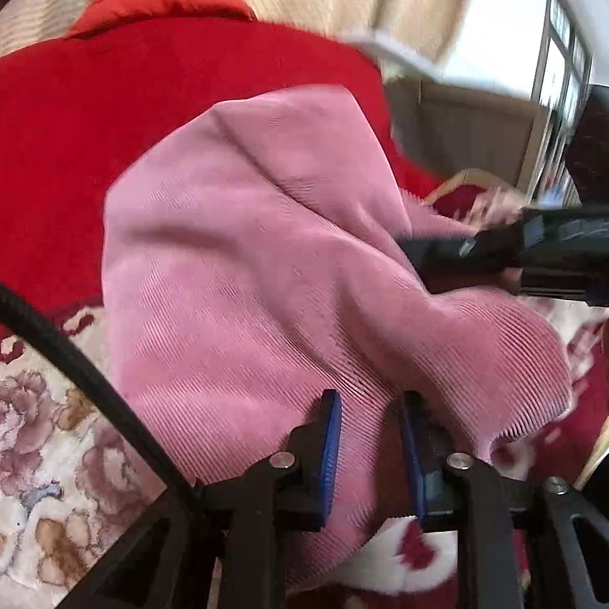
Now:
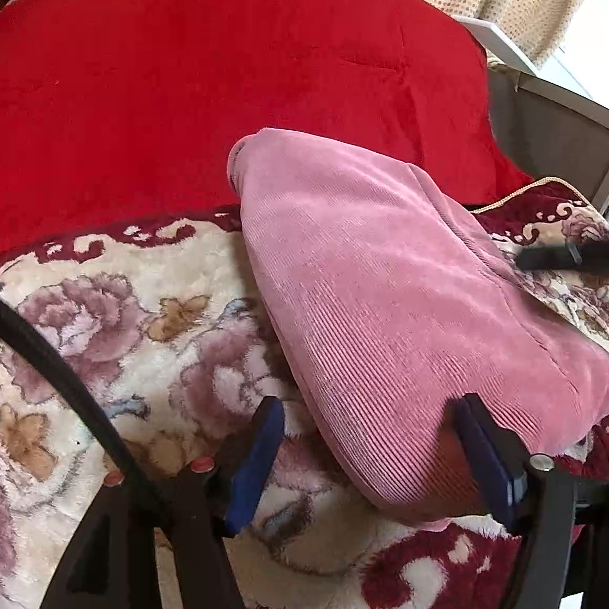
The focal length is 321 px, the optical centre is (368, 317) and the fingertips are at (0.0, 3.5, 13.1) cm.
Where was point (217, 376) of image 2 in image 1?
[106, 458]
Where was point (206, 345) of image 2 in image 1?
[99, 430]
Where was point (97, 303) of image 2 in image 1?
[21, 400]
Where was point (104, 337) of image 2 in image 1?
[27, 430]
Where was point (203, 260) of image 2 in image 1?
[98, 348]
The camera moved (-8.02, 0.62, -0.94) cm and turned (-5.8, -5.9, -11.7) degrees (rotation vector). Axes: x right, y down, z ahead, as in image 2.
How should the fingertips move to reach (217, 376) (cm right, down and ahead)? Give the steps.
In image 1: (106, 458)
Lens distortion: too large to triangulate
Depth ≈ 18.1 cm
Right of the camera ≈ -9.3 cm
Down from the camera ≈ 3.7 cm
Offset = (right, down, depth) − fingertips = (-9.3, 3.7, 18.1) − (0.0, 3.5, 13.1) = (-9.3, 0.2, 5.0) cm
Would closing now pinch that exact spot? no
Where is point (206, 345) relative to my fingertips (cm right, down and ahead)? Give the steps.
In image 1: (99, 430)
Lens distortion: too large to triangulate
Depth ≈ 19.6 cm
Right of the camera ≈ -10.9 cm
Down from the camera ≈ 1.9 cm
Offset = (right, down, depth) − fingertips = (-10.9, 1.9, 19.6) − (0.0, 3.5, 13.1) = (-10.9, -1.6, 6.5) cm
Would closing now pinch that exact spot? no
